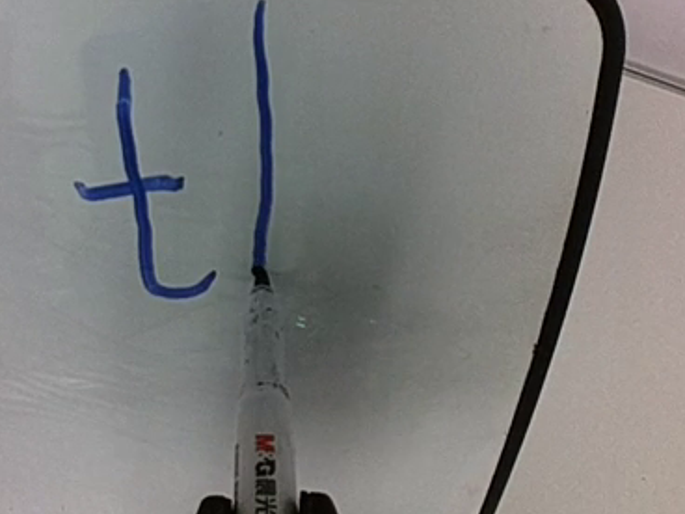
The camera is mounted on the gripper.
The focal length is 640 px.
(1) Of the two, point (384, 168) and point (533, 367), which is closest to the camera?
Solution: point (384, 168)
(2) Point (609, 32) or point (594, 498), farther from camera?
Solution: point (594, 498)
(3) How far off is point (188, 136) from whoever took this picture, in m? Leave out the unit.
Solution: 0.119
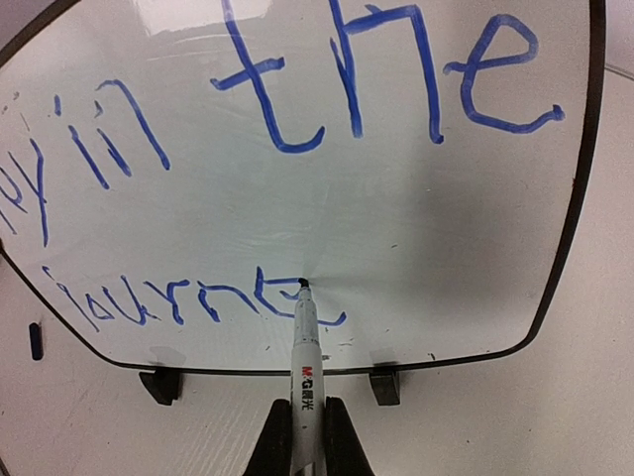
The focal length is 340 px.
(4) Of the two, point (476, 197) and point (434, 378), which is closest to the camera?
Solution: point (476, 197)
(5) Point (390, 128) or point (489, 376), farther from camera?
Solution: point (489, 376)
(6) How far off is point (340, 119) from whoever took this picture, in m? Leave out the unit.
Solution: 0.093
